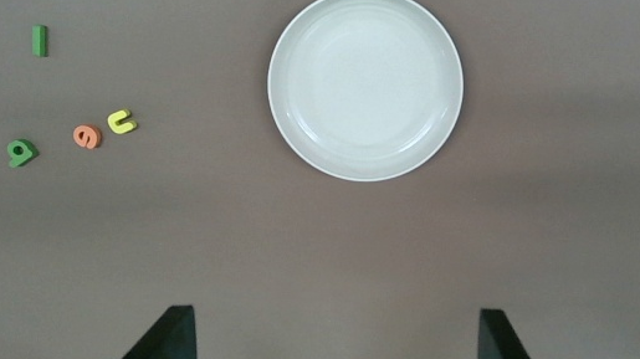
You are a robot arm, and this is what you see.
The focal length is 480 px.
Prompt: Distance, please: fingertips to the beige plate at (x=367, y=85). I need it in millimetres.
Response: It measures 365 millimetres.

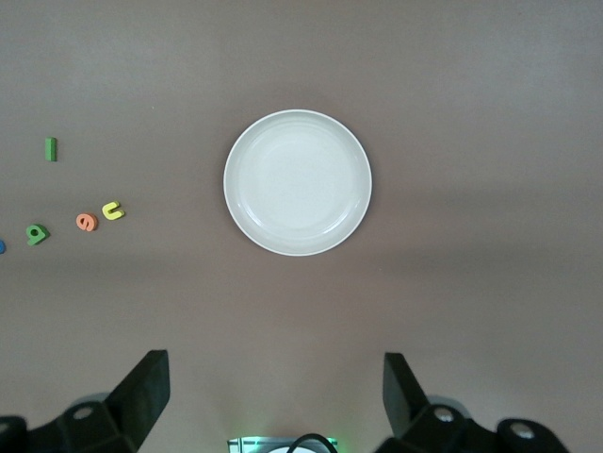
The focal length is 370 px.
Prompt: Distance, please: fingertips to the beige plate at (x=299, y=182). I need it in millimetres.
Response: It measures 365 millimetres.

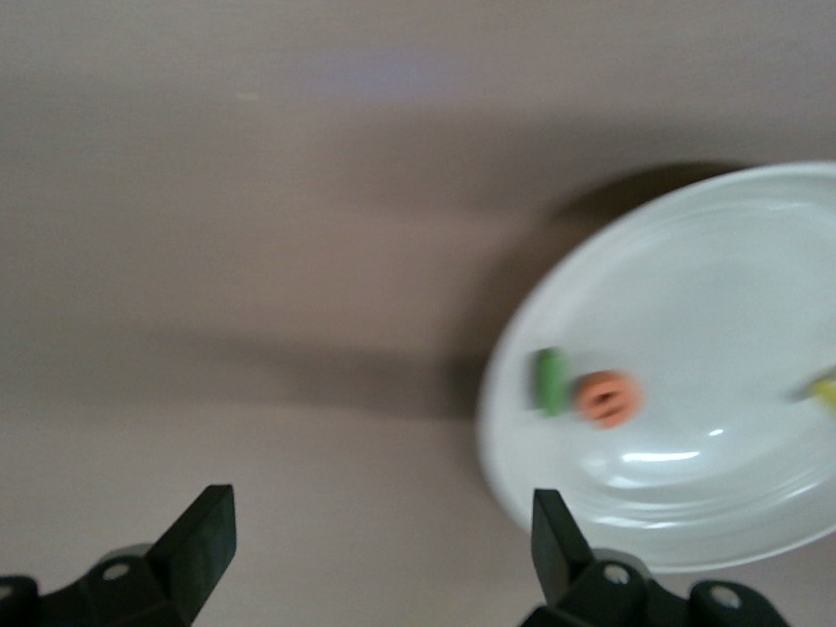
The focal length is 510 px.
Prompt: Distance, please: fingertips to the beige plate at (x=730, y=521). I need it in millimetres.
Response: It measures 195 millimetres.

